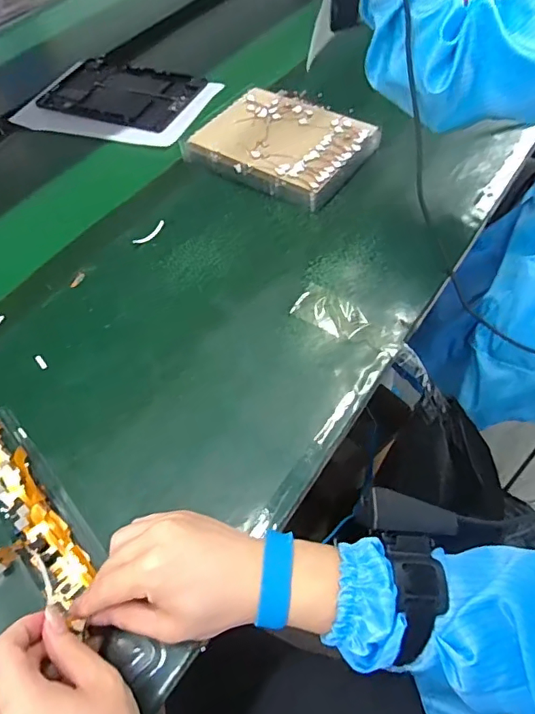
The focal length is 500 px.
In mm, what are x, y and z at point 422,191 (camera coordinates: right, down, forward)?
(224, -239, 726)

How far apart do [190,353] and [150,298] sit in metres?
0.09

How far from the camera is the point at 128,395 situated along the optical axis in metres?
0.48

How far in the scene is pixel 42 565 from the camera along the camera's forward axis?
1.246ft

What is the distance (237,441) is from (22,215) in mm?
449

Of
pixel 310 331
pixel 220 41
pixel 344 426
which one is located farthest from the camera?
pixel 220 41

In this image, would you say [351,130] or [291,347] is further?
[351,130]

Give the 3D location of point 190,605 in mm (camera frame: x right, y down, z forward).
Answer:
(-48, 156, 315)

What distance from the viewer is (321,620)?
0.33 metres

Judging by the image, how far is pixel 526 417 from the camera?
2.613 feet

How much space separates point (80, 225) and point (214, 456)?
0.37 metres

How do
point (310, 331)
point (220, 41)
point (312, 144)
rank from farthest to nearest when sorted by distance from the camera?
point (220, 41) → point (312, 144) → point (310, 331)

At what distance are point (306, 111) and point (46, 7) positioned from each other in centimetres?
102.1

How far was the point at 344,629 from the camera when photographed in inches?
12.81

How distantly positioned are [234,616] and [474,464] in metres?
0.35

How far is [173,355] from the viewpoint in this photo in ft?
1.63

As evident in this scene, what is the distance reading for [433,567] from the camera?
34.1 cm

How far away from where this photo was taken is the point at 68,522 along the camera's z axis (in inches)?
15.74

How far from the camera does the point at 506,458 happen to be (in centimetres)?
125.8

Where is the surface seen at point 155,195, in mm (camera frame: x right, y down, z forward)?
(-145, -209, 649)

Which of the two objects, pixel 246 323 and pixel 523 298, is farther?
pixel 523 298

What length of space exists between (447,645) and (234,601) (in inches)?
5.42

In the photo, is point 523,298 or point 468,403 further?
point 468,403
